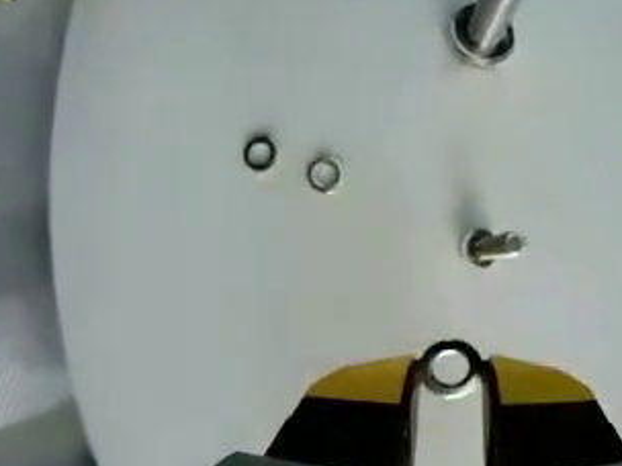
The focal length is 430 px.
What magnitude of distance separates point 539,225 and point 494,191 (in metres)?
0.031

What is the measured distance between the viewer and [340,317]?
0.717 feet

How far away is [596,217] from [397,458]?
0.198m

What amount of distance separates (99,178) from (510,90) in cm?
25.0

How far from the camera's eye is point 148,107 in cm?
24.5

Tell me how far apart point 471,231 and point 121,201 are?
199 mm

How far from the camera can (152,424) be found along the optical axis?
0.758 ft

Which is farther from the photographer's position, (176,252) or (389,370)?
(176,252)

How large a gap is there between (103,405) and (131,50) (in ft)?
0.726

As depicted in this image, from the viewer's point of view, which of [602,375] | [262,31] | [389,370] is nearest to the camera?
[389,370]

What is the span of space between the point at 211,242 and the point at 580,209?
7.91 inches

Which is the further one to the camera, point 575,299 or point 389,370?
point 575,299

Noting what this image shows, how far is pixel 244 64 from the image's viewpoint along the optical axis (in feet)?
0.779

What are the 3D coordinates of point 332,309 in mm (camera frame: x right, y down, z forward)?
(10, 39, 219)

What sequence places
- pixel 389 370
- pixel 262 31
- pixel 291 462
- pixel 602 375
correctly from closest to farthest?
pixel 291 462 → pixel 389 370 → pixel 602 375 → pixel 262 31

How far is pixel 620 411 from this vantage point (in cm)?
19.0

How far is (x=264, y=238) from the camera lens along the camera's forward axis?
0.227m

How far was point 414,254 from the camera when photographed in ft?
0.705

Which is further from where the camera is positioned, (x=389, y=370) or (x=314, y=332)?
(x=314, y=332)

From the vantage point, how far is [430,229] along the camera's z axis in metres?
0.215

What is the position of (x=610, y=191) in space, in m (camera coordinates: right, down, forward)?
(0.166, -0.020, 0.200)

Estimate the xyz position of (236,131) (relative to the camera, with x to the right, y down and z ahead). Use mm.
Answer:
(-43, -54, 234)

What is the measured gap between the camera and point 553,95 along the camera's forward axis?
0.209 meters
